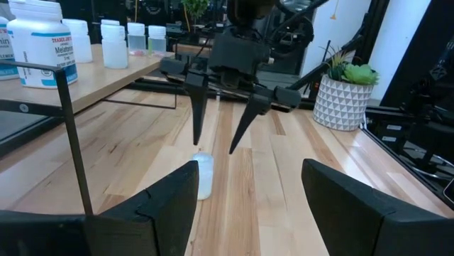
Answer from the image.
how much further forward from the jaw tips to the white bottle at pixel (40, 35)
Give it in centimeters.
about 14.2 cm
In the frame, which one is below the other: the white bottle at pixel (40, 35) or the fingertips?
the fingertips
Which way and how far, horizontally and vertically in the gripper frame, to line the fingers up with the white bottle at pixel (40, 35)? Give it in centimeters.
left: 19.5 cm / up: 6.6 cm
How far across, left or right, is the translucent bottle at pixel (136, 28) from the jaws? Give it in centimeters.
left: 18.6 cm
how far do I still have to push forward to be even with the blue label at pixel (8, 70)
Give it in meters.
about 0.155 m
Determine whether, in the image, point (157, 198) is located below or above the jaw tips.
below
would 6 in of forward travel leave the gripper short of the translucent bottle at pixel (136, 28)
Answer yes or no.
yes
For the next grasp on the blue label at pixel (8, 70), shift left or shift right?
left
